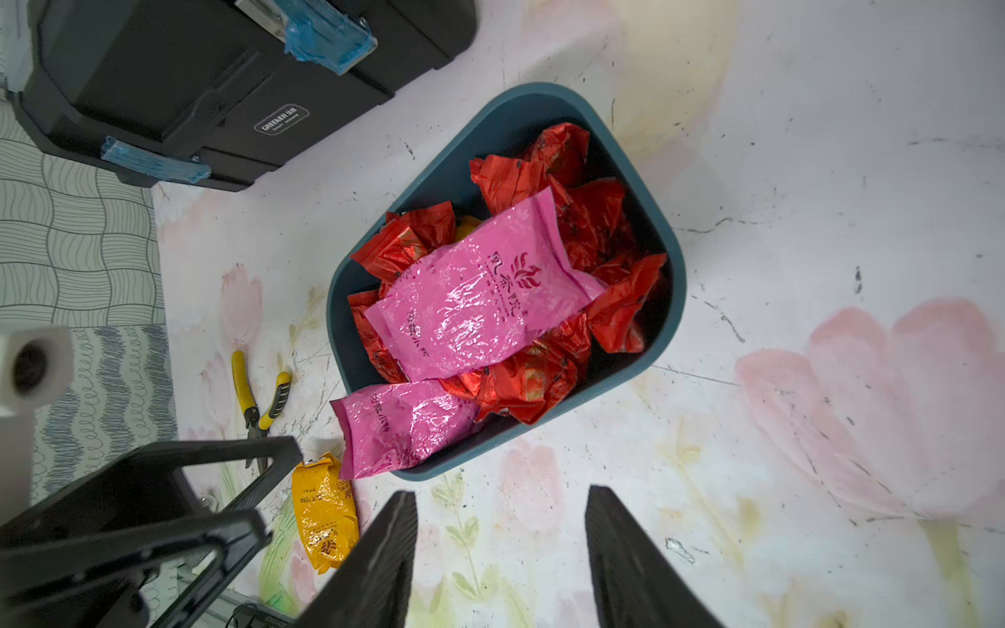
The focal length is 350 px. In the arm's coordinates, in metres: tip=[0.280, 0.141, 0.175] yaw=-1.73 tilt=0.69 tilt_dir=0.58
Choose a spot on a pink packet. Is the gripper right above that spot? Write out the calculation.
Pink packet: pixel (468, 305)
Where the gripper would land: (618, 393)
Gap right in the image ≈ -0.053 m
Gap up in the image ≈ 0.053 m
Image right, in the arm's axes = (cos(yaw), sin(yaw)) = (cos(-1.73), sin(-1.73)) = (-0.159, -0.987)
Image up, in the arm's axes = (-sin(yaw), cos(yaw)) = (0.987, -0.159)
Move = gap right × image right + gap up × image up = -0.053 × (-0.159, -0.987) + 0.053 × (0.987, -0.159) = (0.061, 0.044) m
Goal = tip + move = (0.280, 0.141) + (0.061, 0.044) = (0.341, 0.185) m
Distance to move = √(0.061² + 0.044²) = 0.075 m
Lined up (within 0.02 m)? 0.075 ≥ 0.02, so no
